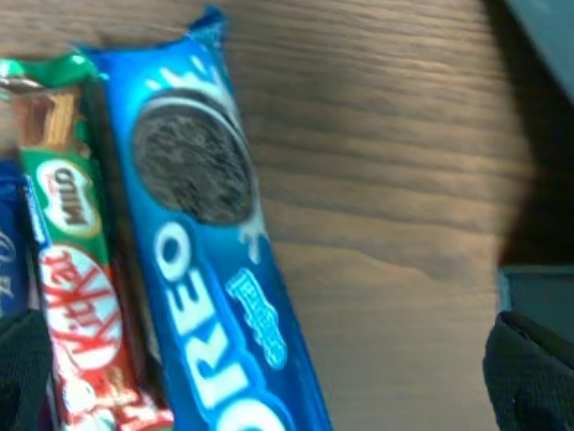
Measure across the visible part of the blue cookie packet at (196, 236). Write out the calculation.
Actual size ≈ 4.1 cm
Opposite edges: (139, 252), (264, 219)
Size in the image = √((264 − 139)² + (252 − 219)²) = 129 px
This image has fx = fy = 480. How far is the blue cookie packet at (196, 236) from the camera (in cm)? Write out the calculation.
Depth = focal length × actual size ÷ size in the image = 480 × 4.1 ÷ 129 = 15.3 cm
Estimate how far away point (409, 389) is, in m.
0.191
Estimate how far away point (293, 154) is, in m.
0.199
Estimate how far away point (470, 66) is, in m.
0.225
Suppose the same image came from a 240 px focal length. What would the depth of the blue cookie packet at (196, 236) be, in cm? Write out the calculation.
Depth = focal length × actual size ÷ size in the image = 240 × 4.1 ÷ 129 = 7.6 cm
